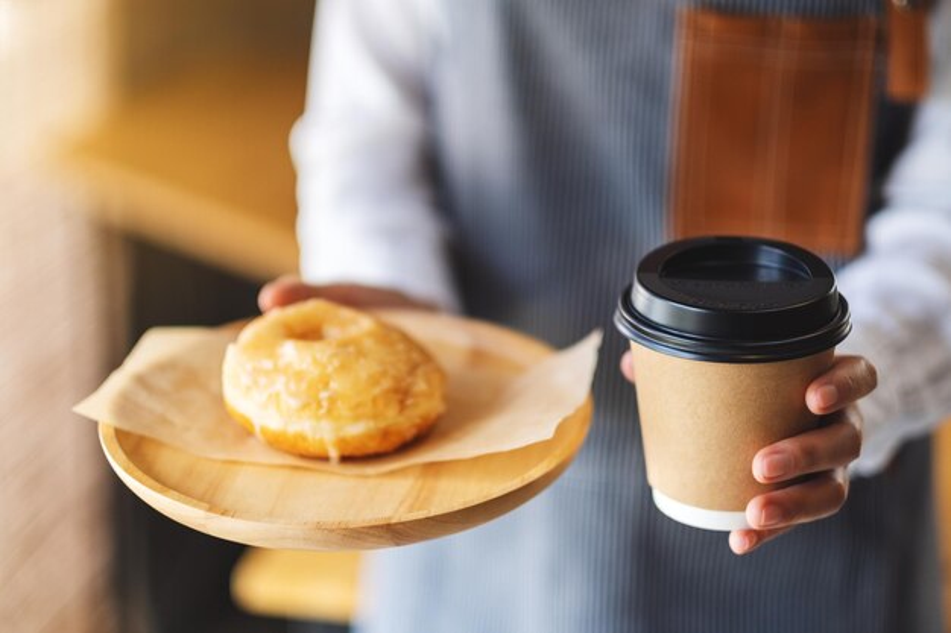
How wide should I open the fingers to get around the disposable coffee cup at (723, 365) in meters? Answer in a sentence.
From the image, the width of the disposable coffee cup at (723, 365) is estimated at 0.074 m.
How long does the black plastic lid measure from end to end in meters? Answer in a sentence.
The estimated length of the black plastic lid is 0.082 m.
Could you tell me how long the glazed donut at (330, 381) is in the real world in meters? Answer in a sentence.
The longest visible dimension of the glazed donut at (330, 381) is 0.095 m.
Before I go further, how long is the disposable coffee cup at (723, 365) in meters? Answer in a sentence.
The physical length of the disposable coffee cup at (723, 365) comes to roughly 0.107 m.
